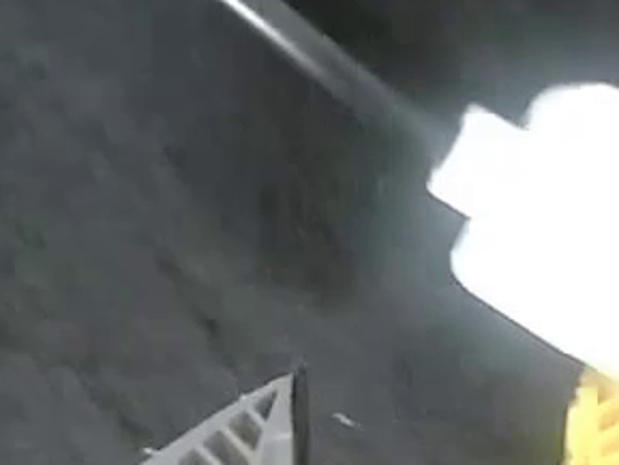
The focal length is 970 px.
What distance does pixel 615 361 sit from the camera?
0.389 feet

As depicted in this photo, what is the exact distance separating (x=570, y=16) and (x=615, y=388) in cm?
4.9

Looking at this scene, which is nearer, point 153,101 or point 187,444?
point 187,444

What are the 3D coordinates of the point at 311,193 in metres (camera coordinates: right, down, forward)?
(0.000, -0.005, 0.137)

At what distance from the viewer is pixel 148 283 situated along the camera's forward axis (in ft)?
0.473

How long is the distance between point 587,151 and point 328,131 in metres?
0.036

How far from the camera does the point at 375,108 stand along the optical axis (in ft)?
0.435

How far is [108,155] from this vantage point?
13.8cm

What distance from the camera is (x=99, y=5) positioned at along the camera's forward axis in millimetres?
131

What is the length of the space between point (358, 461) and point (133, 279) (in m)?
0.045

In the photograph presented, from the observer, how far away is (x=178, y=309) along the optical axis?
0.145 metres

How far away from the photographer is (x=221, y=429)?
11.4 centimetres

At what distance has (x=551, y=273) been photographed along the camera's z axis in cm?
11.9

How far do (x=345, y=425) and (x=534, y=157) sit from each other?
55mm

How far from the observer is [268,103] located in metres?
0.134

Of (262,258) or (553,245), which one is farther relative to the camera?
(262,258)

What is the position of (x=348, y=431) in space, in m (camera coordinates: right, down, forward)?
(0.006, 0.031, 0.150)

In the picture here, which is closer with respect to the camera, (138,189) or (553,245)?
(553,245)

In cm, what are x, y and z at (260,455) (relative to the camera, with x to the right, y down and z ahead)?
(-0.6, 2.5, 11.0)

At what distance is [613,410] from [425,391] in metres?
0.036

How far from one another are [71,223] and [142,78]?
0.078ft
